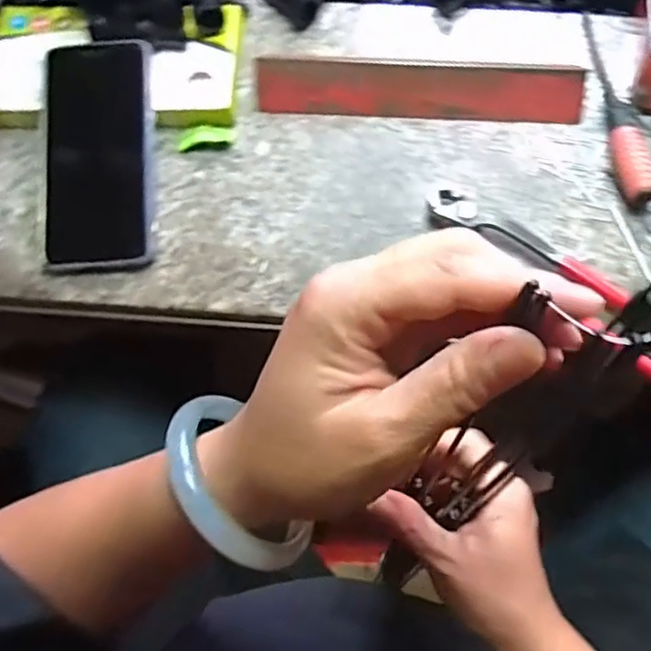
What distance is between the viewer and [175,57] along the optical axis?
460mm

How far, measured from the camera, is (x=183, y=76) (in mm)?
454

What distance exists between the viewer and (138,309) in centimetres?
42.8

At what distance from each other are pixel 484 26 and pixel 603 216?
0.622ft

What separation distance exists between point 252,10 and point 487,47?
7.30 inches

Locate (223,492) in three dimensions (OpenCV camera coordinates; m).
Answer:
(-0.031, 0.054, 0.209)

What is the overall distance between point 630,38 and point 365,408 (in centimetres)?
41.7

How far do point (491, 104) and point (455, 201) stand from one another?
95 mm

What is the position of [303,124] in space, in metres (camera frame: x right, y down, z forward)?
(-0.012, -0.147, 0.457)

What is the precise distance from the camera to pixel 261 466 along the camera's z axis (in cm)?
19.7

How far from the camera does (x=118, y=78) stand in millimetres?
449

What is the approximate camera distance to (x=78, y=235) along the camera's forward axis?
0.435m

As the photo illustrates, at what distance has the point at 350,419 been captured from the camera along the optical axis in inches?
7.08

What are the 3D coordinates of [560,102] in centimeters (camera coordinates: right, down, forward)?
(16.9, -15.9, 42.4)

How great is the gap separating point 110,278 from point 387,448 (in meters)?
0.309

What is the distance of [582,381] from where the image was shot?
2.111 feet

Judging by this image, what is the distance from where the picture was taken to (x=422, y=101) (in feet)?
1.481
